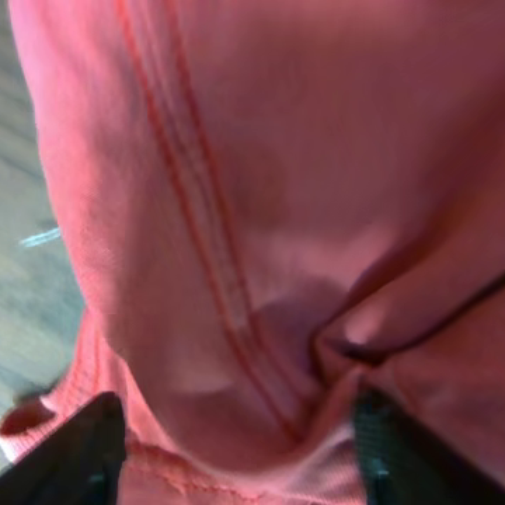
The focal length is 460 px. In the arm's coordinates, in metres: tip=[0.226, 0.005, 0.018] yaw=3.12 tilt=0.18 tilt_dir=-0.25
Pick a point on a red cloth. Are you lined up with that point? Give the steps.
Red cloth: pixel (366, 180)
Spot straight below the gripper: (243, 386)
Gap right in the image ≈ 0.022 m
Gap up in the image ≈ 0.045 m
Image right, in the arm's axes = (cos(yaw), sin(yaw)) = (cos(3.12), sin(3.12)) = (-1.000, 0.022)
Image up, in the arm's axes = (-sin(yaw), cos(yaw)) = (-0.022, -1.000)
Move = gap right × image right + gap up × image up = 0.022 × (-1.000, 0.022) + 0.045 × (-0.022, -1.000) = (-0.023, -0.045) m
New position = tip + move = (0.226, 0.005) + (-0.023, -0.045) = (0.203, -0.040) m
Distance to move = √((-0.023)² + (-0.045)²) = 0.051 m
Lined up (within 0.02 m)? 0.051 ≥ 0.02, so no
